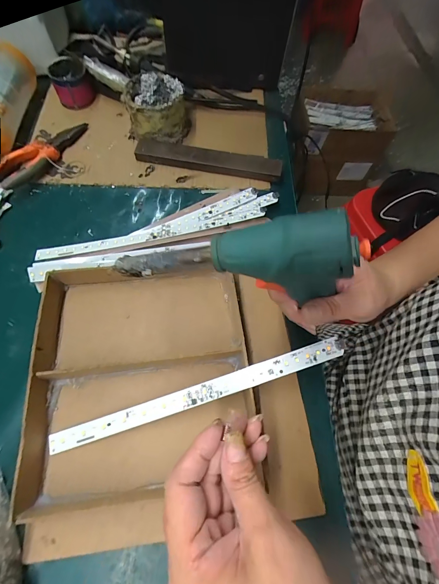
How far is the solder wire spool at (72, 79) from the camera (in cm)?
44.2
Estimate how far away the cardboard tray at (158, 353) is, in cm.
27.7
